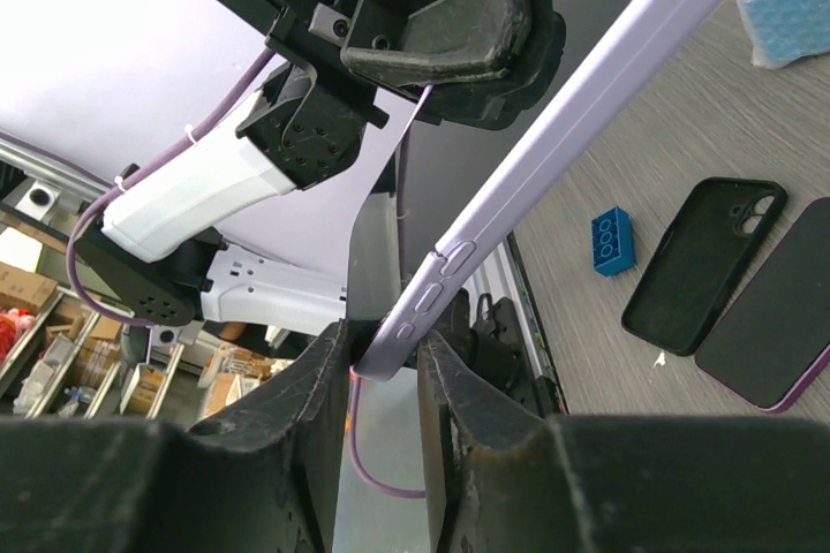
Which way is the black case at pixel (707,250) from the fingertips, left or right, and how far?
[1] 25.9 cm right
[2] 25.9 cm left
[1] 25.9 cm right
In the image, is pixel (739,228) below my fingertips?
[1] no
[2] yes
[1] no
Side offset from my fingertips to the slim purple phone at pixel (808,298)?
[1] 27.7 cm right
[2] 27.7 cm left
[1] 27.7 cm right
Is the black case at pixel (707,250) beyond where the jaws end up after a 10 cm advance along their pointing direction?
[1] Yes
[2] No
[1] Yes
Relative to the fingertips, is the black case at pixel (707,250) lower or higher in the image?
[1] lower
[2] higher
[2] higher
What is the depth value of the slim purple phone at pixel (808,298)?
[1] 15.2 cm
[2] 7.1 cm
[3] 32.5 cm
[3] 32.5 cm
